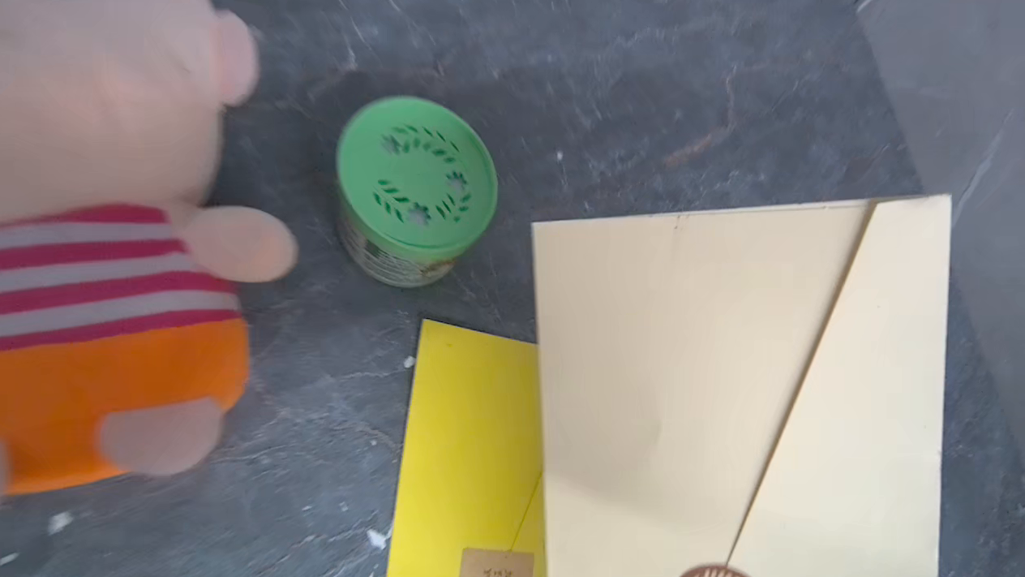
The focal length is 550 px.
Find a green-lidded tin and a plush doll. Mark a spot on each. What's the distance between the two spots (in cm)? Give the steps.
Green-lidded tin: at (418, 184), depth ≈ 23.7 cm
Plush doll: at (33, 212), depth ≈ 16.3 cm
Difference in the image plane ≈ 10.0 cm
Depth difference = 23.7 - 16.3 = 7.4 cm
Total distance = √(difference in the image plane² + depth difference²) = √(10.0² + 7.4²) = 12.4 cm
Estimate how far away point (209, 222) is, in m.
0.182
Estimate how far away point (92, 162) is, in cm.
17.1
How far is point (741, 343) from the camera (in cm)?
14.0
